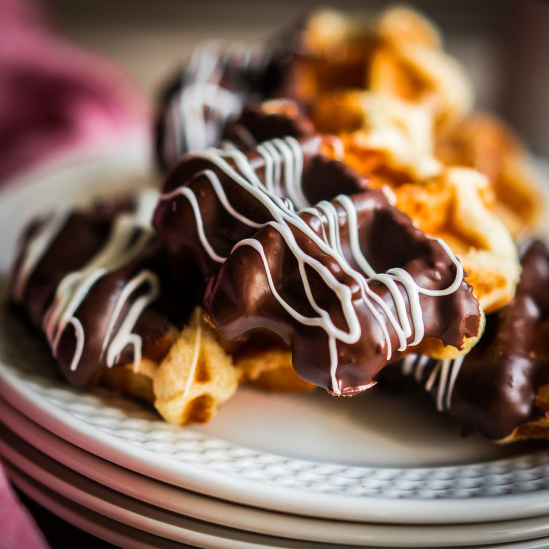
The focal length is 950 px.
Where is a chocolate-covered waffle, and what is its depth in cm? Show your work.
Pixel: (314, 261)
Endpoints: (167, 180), (468, 347)
Span in pixels = √((468 − 167)² + (347 − 180)²) = 344 px
Actual span ≈ 8.0 cm
Depth = focal length × actual span / span in pixels = 950 × 8.0 / 344 = 22.1 cm
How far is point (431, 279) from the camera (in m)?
0.22
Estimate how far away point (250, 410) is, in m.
0.25
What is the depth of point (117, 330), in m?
0.24
